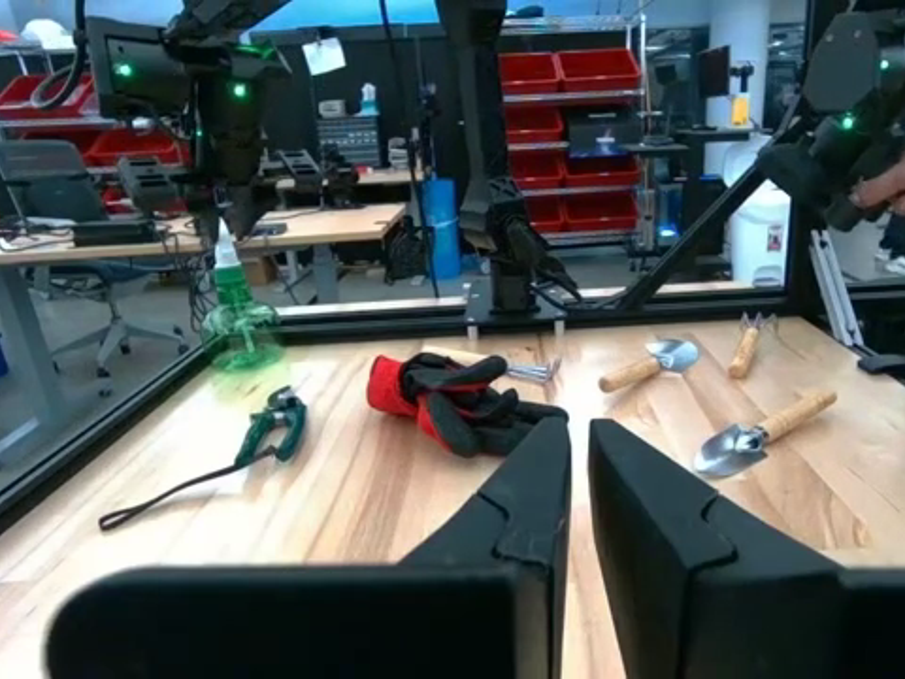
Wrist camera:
How far ahead of the fingertips is the wooden tool handle @ <790, 417>, measured along the gripper's pointing direction in millimeters? 340 millimeters
